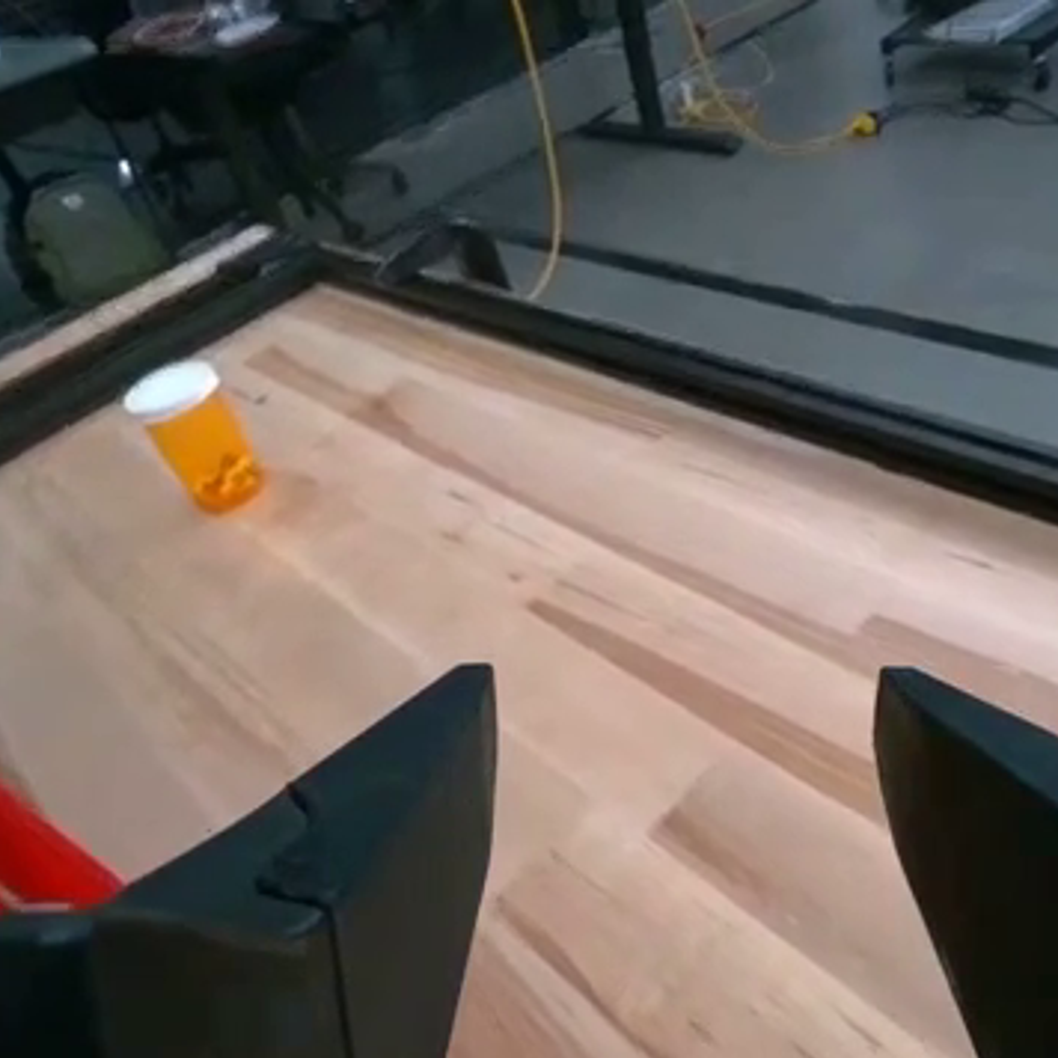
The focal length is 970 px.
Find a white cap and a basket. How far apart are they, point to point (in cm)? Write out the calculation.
White cap: at (185, 381), depth ≈ 47.5 cm
Basket: at (13, 866), depth ≈ 29.5 cm
Gap across the image ≈ 18.0 cm
Depth gap = 47.5 - 29.5 = 18.0 cm
Total distance = √(gap across the image² + depth gap²) = √(18.0² + 18.0²) = 25.5 cm
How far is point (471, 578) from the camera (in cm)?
41.0
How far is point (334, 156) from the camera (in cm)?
350.4
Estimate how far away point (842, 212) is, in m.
2.662
